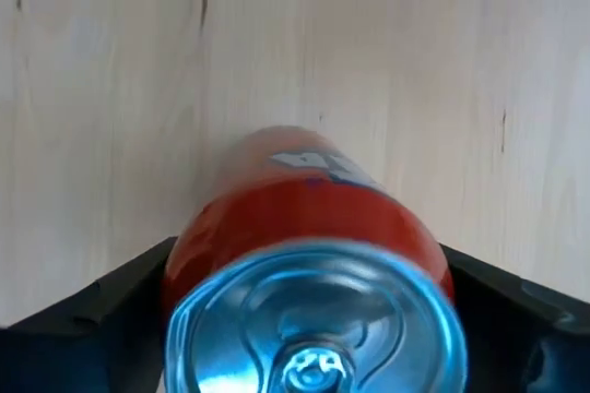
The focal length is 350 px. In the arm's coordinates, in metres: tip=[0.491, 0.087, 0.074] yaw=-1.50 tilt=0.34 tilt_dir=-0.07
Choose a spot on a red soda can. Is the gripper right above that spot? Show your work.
Red soda can: pixel (309, 290)
Spot straight below the gripper: (298, 257)
Gap right in the image: about -0.005 m, after correcting for the viewing angle (in raw pixels, the point is right of the landing spot)
Gap up in the image: about 0.002 m
Image right, in the arm's axes = (cos(yaw), sin(yaw)) = (cos(-1.50), sin(-1.50)) = (0.071, -0.997)
Image up, in the arm's axes = (-sin(yaw), cos(yaw)) = (0.997, 0.071)
Move = gap right * image right + gap up * image up = -0.005 * (0.071, -0.997) + 0.002 * (0.997, 0.071) = (0.002, 0.005) m
New position = tip + move = (0.491, 0.087) + (0.002, 0.005) = (0.493, 0.092) m
Distance to move = sqrt(0.002^2 + 0.005^2) = 0.005 m
Lined up (within 0.02 m)? 0.005 < 0.02, so yes
